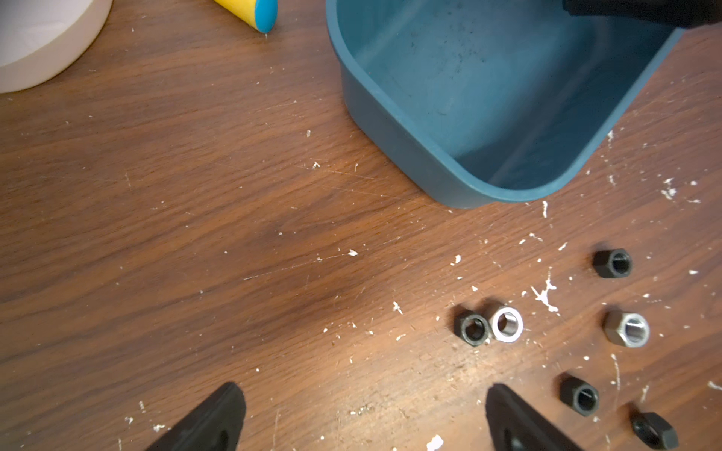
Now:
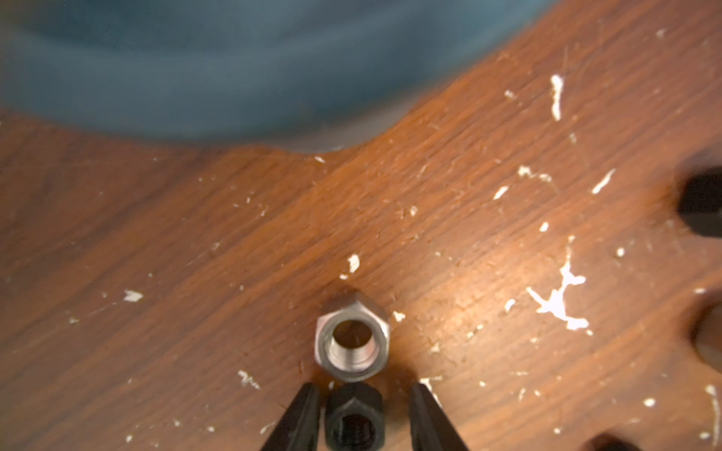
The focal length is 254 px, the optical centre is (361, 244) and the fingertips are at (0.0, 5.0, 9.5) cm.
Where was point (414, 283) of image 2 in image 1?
[483, 273]
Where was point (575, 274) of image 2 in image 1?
[552, 284]
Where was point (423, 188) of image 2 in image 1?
[491, 232]
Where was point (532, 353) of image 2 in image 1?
[533, 320]
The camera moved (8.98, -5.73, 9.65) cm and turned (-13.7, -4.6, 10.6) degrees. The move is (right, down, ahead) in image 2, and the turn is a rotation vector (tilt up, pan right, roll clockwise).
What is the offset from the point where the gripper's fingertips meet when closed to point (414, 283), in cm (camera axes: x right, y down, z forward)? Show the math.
Same point in image 1: (483, 273)
Lens distortion: small
Corrected for the turn = (483, 273) rotated by (13.7, 4.6, -10.6) degrees = (509, 186)
Shift in y = 186 - 283 = -97 px
Pixels from centre = 186 - 244 = -58 px
Depth = (focal length × move down - pixels from centre × move ahead) / shift = (254 × (-5.73) - (-58) × 9.65) / (-97) = (-1455.42 - (-559.7)) / (-97) = -895.72 / (-97) = 9.2 cm
Right of the camera = (x - centre x) × depth / focal length = (414 - 361) × 9.2 / 254 = 1.9 cm
Down from the camera = (y - centre y) × depth / focal length = (283 - 244) × 9.2 / 254 = 1.4 cm
Offset = (right, down, depth) - fingertips = (1.9, 1.4, 9.2) - (0.0, 5.0, 9.5) = (1.9, -3.6, -0.3) cm
Would the fingertips close on that exact spot? no
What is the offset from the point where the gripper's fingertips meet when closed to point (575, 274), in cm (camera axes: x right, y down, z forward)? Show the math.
Same point in image 1: (552, 284)
Lens distortion: small
Corrected for the turn = (552, 284) rotated by (13.7, 4.6, -10.6) degrees = (586, 183)
Shift in y = 183 - 274 = -91 px
Pixels from centre = 183 - 244 = -61 px
Depth = (focal length × move down - pixels from centre × move ahead) / shift = (254 × (-5.73) - (-61) × 9.65) / (-91) = (-1455.42 - (-588.65)) / (-91) = -866.77 / (-91) = 9.5 cm
Right of the camera = (x - centre x) × depth / focal length = (575 - 361) × 9.5 / 254 = 8.0 cm
Down from the camera = (y - centre y) × depth / focal length = (274 - 244) × 9.5 / 254 = 1.1 cm
Offset = (right, down, depth) - fingertips = (8.0, 1.1, 9.5) - (0.0, 5.0, 9.5) = (8.0, -3.9, 0.0) cm
Would the fingertips close on that exact spot? no
